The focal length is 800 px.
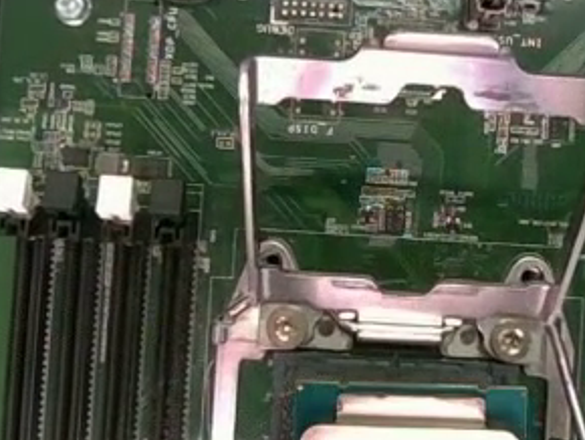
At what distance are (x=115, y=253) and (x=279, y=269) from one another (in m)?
0.034

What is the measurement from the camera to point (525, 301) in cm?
16.8

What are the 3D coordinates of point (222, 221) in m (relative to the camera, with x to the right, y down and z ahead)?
(-0.015, 0.000, 0.175)

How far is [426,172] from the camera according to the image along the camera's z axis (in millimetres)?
171

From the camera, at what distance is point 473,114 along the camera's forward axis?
17.0cm

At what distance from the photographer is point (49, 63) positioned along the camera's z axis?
0.176m

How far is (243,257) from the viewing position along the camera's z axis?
0.174 metres

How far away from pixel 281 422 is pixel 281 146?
5.8cm

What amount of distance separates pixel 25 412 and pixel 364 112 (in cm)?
9.5

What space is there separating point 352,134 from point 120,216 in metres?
0.051

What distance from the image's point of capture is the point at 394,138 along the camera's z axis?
0.563ft

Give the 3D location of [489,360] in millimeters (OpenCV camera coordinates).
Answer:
(41, 29, 166)

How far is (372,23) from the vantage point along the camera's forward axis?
17.1 centimetres

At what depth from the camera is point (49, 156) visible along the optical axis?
177mm

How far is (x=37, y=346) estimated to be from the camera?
0.174m

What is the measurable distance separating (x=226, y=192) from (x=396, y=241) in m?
0.038

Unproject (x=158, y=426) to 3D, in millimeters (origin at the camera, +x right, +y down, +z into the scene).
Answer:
(-28, 43, 174)

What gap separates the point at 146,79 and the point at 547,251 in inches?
3.72
